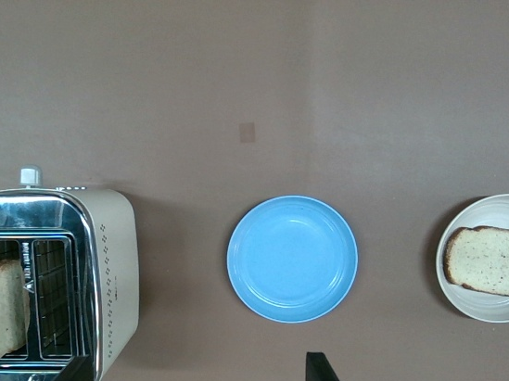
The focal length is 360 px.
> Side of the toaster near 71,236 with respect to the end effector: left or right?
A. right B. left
B. left
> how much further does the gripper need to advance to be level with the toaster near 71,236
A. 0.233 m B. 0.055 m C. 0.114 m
A. 0.233 m
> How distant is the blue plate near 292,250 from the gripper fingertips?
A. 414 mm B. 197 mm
A. 414 mm
